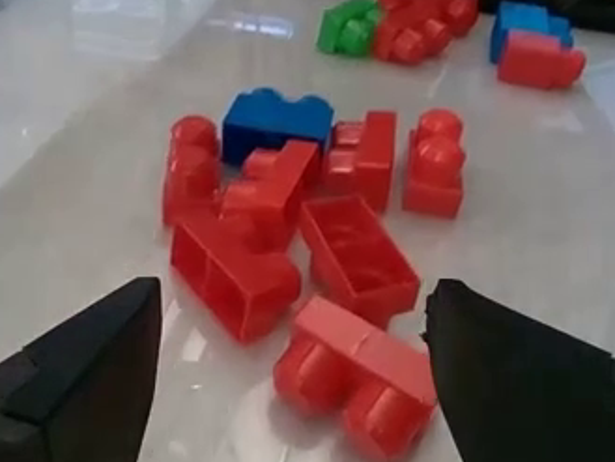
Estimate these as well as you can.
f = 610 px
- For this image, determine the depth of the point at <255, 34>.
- approx. 53.3 cm
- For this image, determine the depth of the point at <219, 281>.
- approx. 27.8 cm
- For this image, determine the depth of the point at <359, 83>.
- approx. 48.2 cm
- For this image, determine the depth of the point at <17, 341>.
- approx. 26.3 cm
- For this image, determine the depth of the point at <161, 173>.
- approx. 37.0 cm
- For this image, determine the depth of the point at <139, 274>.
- approx. 30.4 cm
